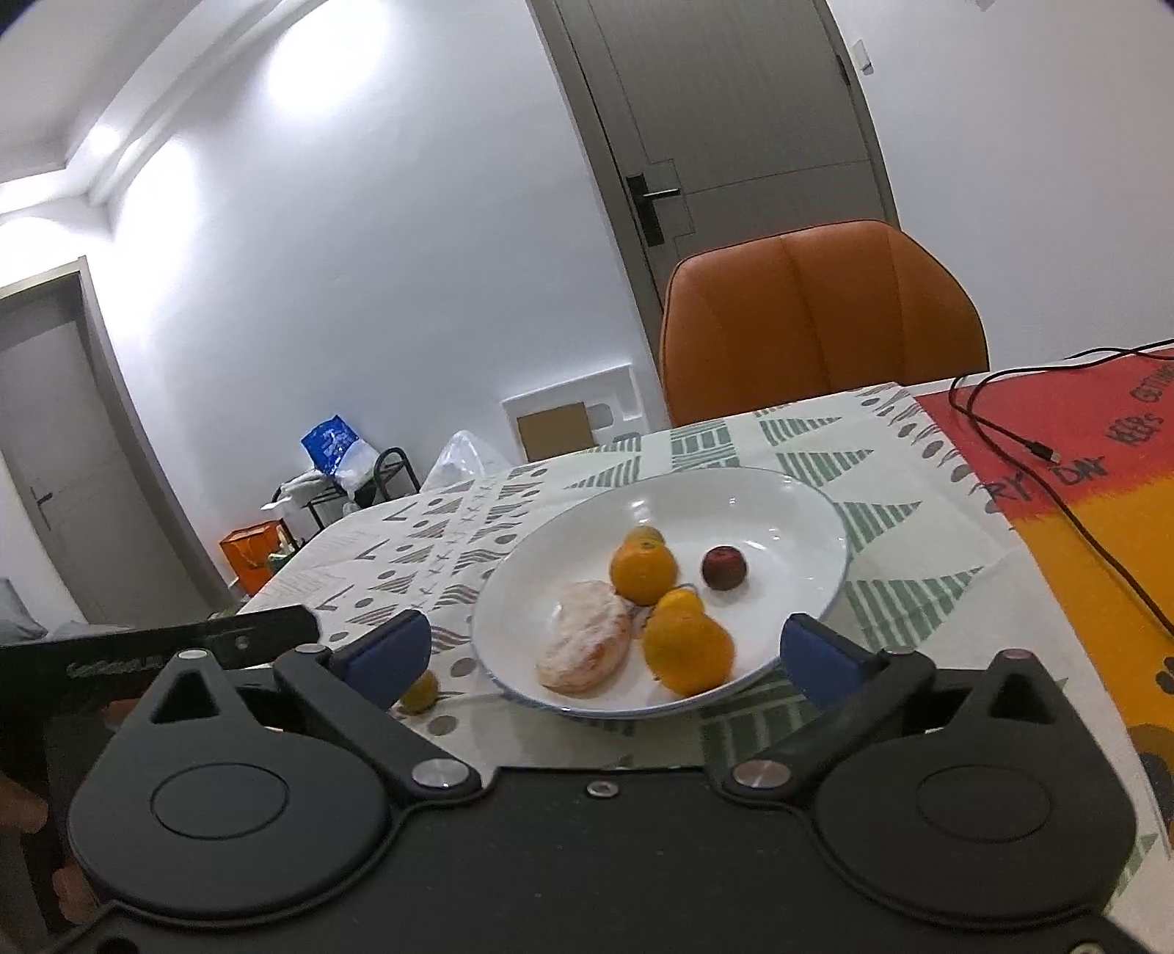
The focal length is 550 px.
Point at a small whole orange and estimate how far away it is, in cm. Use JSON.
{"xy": [642, 568], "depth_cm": 29.7}
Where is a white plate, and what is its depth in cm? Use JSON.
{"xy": [789, 531], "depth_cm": 30.0}
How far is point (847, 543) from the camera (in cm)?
24.4
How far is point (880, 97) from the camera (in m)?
1.107
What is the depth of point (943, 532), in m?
0.269
